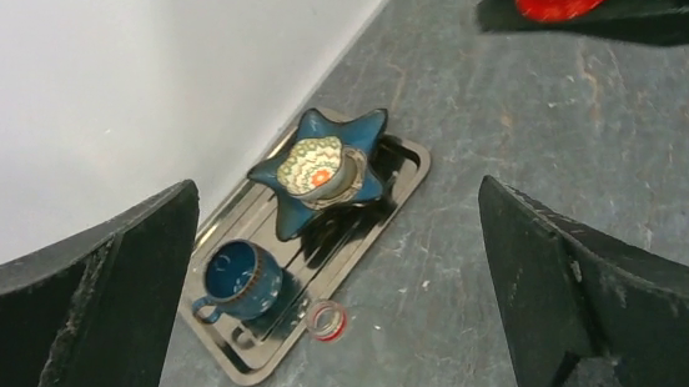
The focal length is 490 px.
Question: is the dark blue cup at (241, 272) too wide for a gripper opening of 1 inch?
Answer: yep

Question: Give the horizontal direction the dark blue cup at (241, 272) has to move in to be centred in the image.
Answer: right

